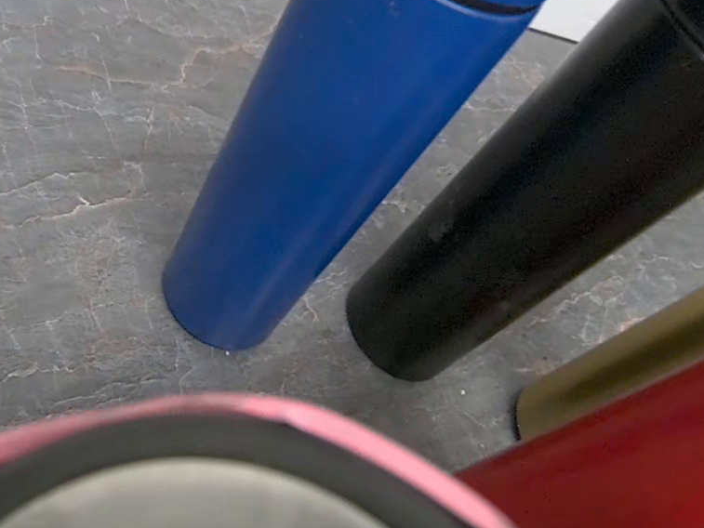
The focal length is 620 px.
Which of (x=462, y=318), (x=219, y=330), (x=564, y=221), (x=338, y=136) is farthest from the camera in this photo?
(x=462, y=318)

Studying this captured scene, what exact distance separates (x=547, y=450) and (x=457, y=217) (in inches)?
3.84

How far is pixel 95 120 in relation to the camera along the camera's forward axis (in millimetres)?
336

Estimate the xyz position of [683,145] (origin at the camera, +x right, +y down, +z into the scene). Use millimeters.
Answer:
(99, -35, 232)

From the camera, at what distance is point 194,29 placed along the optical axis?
0.418 metres

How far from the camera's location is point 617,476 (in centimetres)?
20.8

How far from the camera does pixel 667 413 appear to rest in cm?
20.3

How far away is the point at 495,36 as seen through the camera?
183 millimetres

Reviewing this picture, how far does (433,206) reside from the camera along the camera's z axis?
306 millimetres

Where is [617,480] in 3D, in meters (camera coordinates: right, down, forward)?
(0.073, 0.060, 0.207)

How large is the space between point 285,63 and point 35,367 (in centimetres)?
16.3

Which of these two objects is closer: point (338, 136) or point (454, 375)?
point (338, 136)

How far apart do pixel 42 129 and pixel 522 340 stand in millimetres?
305

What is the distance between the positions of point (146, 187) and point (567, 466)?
23.2 cm

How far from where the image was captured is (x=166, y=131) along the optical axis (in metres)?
0.359

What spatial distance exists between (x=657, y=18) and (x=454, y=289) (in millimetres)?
122

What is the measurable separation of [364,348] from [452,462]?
2.71 inches

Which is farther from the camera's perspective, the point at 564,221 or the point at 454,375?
the point at 454,375

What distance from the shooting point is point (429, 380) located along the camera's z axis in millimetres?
362

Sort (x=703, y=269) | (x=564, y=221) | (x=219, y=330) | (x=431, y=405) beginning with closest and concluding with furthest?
(x=564, y=221)
(x=219, y=330)
(x=431, y=405)
(x=703, y=269)

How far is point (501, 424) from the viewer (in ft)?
1.222

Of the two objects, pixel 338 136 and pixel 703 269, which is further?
pixel 703 269

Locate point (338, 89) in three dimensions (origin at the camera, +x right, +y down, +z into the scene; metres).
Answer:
(-0.006, -0.048, 0.192)
